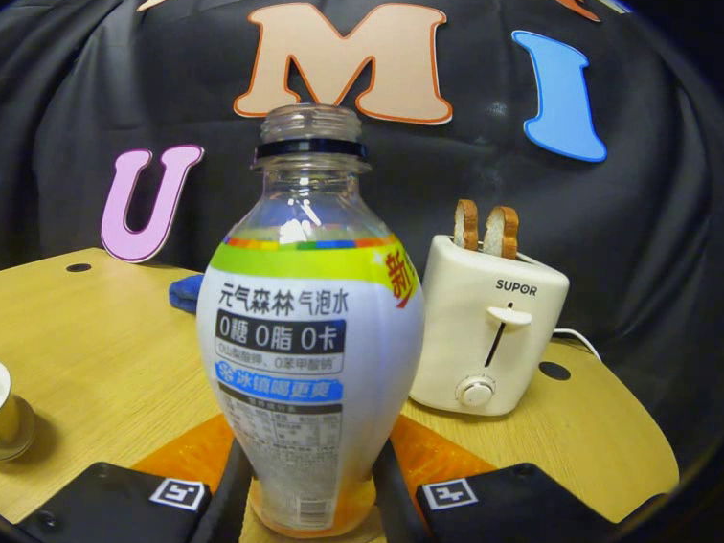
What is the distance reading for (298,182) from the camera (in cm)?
8.1

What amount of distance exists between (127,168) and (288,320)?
849 mm

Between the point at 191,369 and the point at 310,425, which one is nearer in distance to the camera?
the point at 310,425

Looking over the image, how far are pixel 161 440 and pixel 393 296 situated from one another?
0.767 ft

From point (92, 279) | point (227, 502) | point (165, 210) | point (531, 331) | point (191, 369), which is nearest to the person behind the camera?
point (227, 502)

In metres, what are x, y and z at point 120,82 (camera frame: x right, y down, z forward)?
(-0.673, -0.652, 0.516)

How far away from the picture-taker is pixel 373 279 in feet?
0.231

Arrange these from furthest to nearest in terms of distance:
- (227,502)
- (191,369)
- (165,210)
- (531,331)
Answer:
(165,210) → (191,369) → (531,331) → (227,502)

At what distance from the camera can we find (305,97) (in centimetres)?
47.8

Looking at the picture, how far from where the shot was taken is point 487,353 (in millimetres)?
224

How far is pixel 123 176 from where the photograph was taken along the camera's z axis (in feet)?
1.934

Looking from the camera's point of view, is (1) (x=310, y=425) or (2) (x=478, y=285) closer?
(1) (x=310, y=425)

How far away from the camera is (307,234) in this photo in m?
0.072

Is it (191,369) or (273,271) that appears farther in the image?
(191,369)

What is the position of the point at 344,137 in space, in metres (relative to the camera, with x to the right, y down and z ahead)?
(-0.004, -0.045, 0.083)

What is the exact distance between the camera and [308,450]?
0.073m

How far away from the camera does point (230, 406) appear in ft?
0.234

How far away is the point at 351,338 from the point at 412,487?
0.211 ft

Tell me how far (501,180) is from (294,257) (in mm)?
535

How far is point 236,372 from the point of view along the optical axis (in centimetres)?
6.5

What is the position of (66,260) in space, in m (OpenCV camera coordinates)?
(-0.761, -0.040, 0.522)

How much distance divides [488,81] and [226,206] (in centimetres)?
61.5
